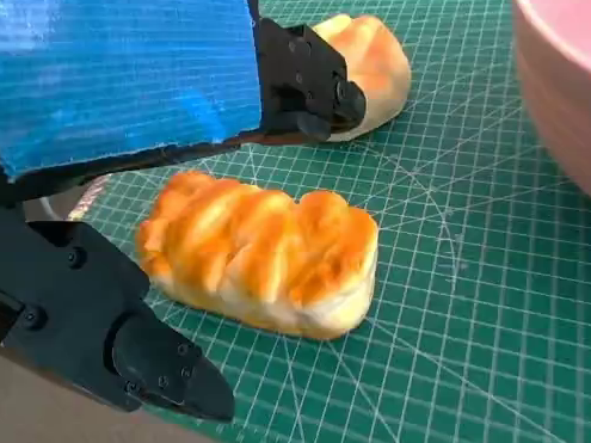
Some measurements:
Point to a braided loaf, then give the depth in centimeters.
<258, 264>, 18.7cm
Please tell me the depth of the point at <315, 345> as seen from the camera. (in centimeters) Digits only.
20.4
